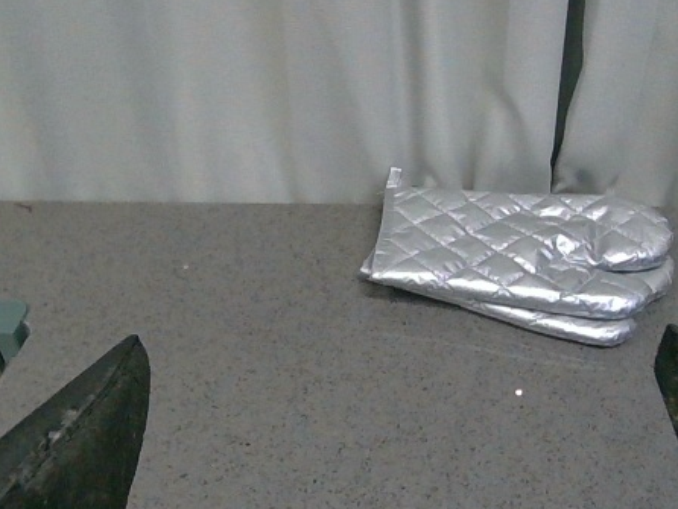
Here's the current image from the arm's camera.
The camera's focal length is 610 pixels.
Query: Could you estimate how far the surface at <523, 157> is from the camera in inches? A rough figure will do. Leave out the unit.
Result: 24
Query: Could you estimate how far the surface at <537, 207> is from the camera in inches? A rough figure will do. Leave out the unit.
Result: 22
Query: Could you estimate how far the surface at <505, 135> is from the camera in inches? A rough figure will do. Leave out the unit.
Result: 24
